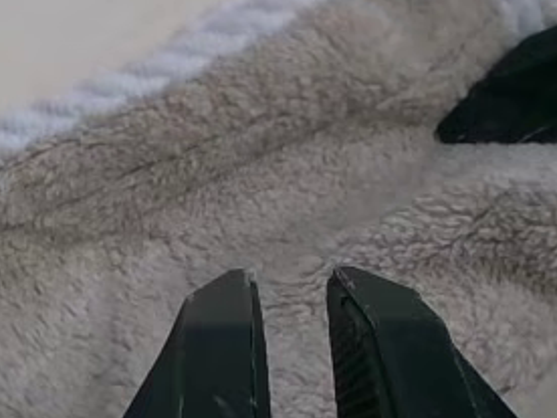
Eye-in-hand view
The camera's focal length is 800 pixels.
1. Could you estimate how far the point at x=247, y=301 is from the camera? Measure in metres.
0.084 metres
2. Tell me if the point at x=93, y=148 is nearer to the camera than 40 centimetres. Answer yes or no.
Yes
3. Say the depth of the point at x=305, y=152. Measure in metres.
0.179 metres
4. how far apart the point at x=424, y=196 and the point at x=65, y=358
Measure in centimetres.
7.8 centimetres
